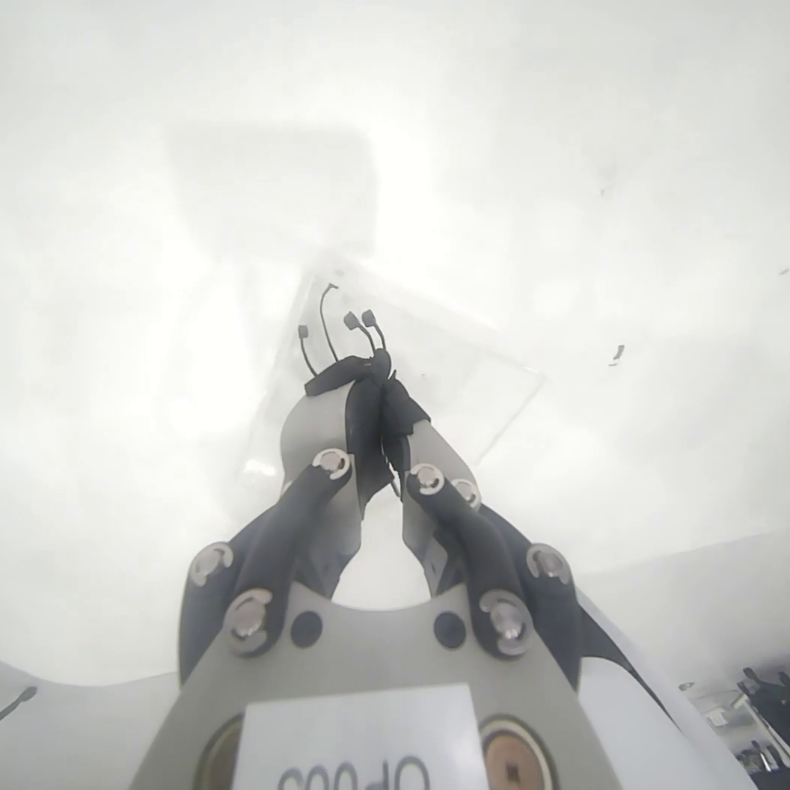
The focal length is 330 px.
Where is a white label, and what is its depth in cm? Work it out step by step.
Location: (399, 739)
Edges: (242, 737), (479, 737)
Span in pixels = 479 - 242 = 237 px
Physical span ≈ 3.4 cm
Depth = focal length * physical span / span in pixels = 330 * 3.4 / 237 = 4.7 cm
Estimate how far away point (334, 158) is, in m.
0.119
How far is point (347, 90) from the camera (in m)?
0.110
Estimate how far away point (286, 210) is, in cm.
12.5
